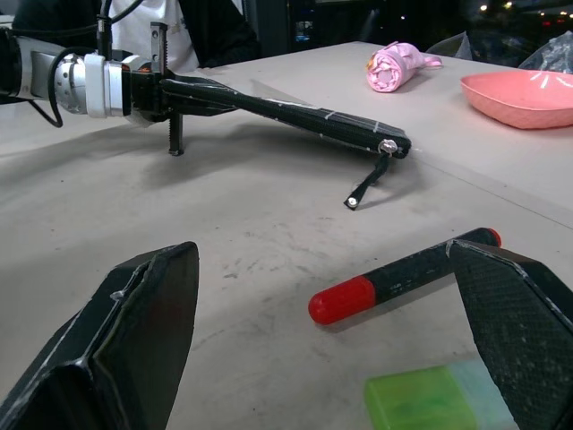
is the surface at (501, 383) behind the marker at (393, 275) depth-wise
No.
